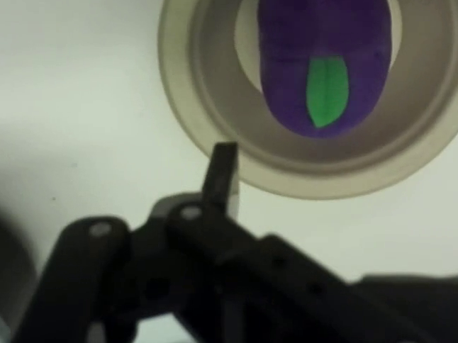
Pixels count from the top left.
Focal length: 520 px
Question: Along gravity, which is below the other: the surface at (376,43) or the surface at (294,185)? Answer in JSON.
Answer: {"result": "surface at (294,185)"}

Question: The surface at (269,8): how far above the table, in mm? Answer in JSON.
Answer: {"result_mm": 55}

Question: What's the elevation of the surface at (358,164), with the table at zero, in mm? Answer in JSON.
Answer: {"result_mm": 38}

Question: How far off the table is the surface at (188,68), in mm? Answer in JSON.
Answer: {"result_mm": 36}

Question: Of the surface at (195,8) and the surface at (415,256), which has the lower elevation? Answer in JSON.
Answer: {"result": "surface at (415,256)"}

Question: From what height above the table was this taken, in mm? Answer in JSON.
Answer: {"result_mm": 266}

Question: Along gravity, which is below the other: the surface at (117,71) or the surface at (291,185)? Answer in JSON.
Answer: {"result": "surface at (117,71)"}

